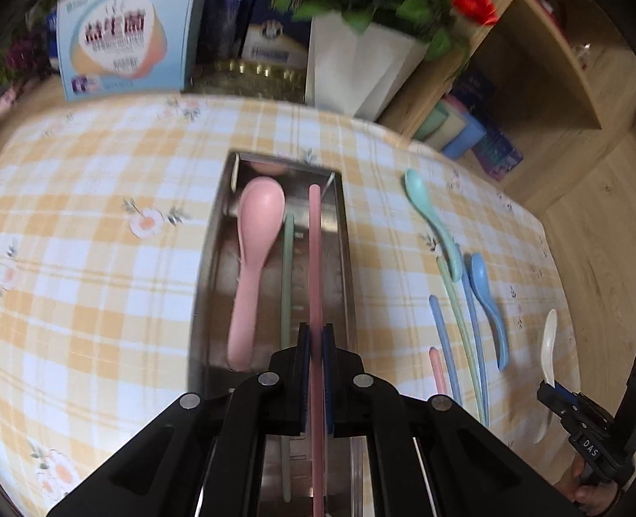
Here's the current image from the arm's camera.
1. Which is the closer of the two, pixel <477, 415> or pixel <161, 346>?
pixel <161, 346>
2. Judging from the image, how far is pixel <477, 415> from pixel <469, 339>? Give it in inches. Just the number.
3.4
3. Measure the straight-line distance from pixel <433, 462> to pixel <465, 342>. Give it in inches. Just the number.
8.6
